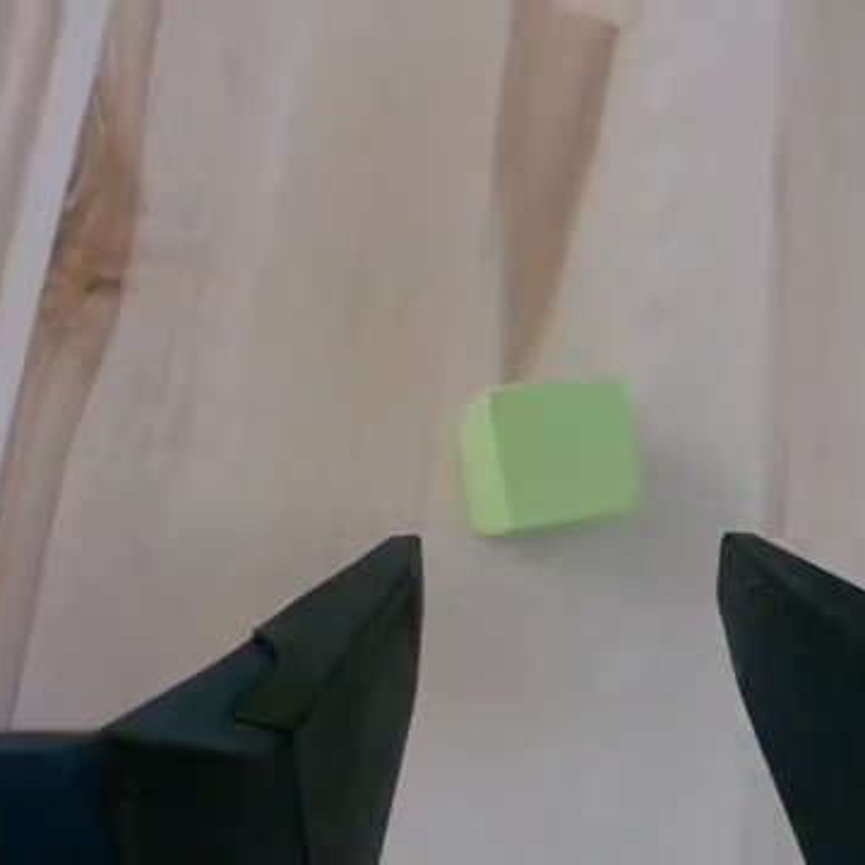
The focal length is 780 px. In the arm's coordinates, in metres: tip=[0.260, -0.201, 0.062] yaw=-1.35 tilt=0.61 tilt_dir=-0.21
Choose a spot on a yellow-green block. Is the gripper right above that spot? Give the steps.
Yellow-green block: pixel (553, 452)
Spot straight below the gripper: (465, 582)
Gap right in the image ≈ 0.011 m
Gap up in the image ≈ 0.025 m
Image right, in the arm's axes = (cos(yaw), sin(yaw)) = (cos(-1.35), sin(-1.35)) = (0.219, -0.976)
Image up, in the arm's axes = (-sin(yaw), cos(yaw)) = (0.976, 0.219)
Move = gap right × image right + gap up × image up = 0.011 × (0.219, -0.976) + 0.025 × (0.976, 0.219) = (0.027, -0.005) m
New position = tip + move = (0.260, -0.201) + (0.027, -0.005) = (0.287, -0.206) m
Length of the move = √(0.027² + (-0.005)²) = 0.027 m
Lined up (within 0.02 m)? 0.027 ≥ 0.02, so no
